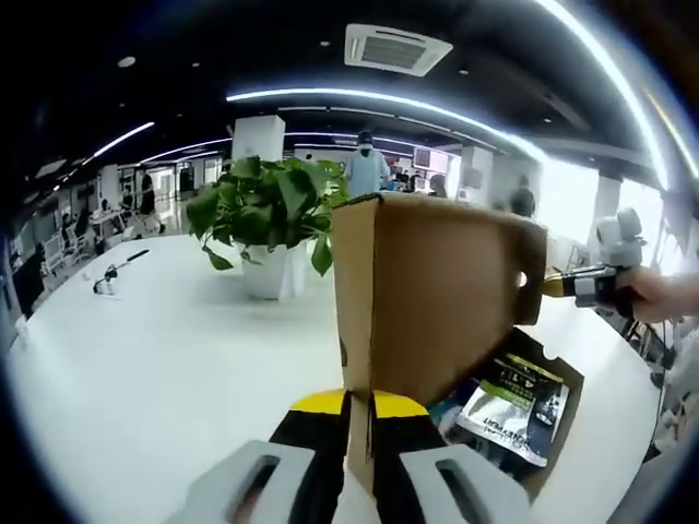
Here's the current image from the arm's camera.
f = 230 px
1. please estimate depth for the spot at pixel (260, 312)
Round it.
41 centimeters
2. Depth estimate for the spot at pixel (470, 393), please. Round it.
22 centimeters
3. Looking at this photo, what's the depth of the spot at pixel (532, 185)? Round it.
354 centimeters
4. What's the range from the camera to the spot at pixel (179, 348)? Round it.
28 centimeters
